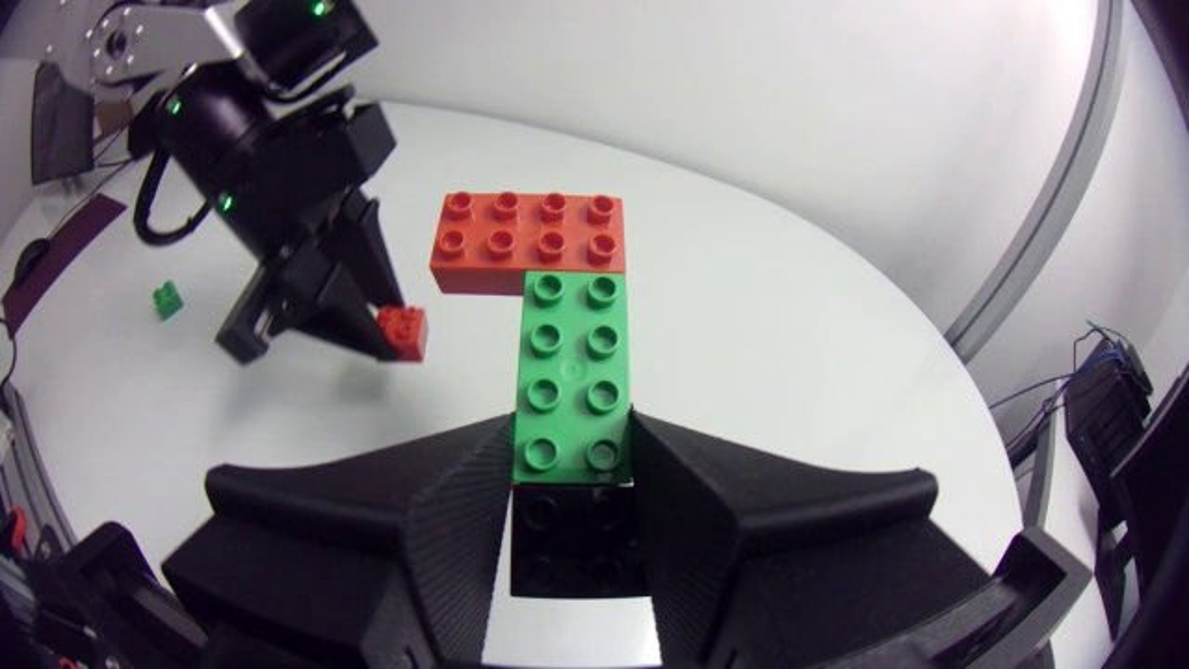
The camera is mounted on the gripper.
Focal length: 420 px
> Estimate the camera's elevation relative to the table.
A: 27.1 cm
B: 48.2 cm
A: 27.1 cm
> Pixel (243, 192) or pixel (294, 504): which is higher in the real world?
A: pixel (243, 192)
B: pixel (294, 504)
B: pixel (294, 504)
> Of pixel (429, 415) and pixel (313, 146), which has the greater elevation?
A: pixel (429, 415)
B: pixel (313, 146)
B: pixel (313, 146)
